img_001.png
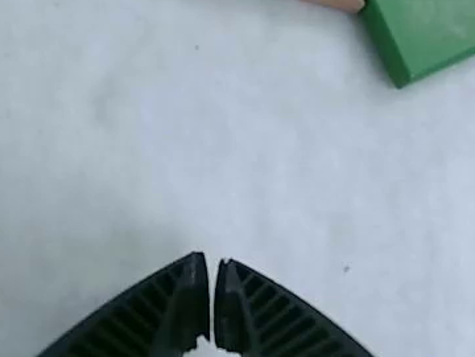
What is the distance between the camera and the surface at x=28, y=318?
~13.0 centimeters
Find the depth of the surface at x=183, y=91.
~13.8 centimeters
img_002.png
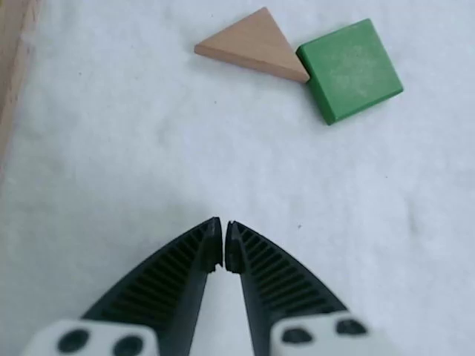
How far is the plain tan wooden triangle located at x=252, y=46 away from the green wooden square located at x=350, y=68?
~4.2 centimeters
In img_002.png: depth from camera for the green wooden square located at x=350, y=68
~14.0 centimeters
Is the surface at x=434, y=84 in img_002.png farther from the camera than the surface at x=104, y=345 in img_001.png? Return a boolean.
true
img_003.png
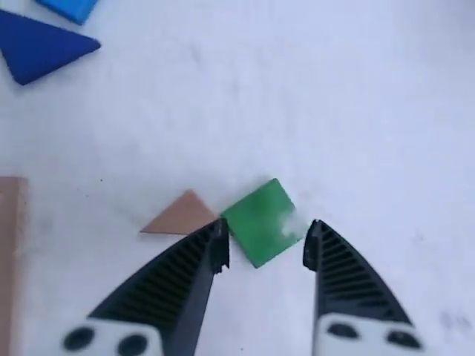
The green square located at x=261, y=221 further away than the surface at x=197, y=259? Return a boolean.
true
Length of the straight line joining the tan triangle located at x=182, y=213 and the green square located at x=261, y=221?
~4.2 centimeters
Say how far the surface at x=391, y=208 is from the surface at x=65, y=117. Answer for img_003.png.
~18.6 centimeters
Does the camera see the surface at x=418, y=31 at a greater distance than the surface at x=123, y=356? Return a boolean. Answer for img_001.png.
true
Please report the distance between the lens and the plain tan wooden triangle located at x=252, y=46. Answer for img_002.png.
~13.5 centimeters
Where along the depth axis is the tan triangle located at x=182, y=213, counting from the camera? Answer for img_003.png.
~17.6 centimeters
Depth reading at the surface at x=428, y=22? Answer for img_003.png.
~19.6 centimeters
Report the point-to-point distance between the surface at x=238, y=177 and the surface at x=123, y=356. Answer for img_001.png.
~5.3 centimeters
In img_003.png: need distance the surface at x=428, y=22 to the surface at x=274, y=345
~20.5 centimeters
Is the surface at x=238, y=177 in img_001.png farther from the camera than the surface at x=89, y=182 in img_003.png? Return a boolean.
false
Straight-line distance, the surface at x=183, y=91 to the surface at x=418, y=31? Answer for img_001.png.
~5.7 centimeters
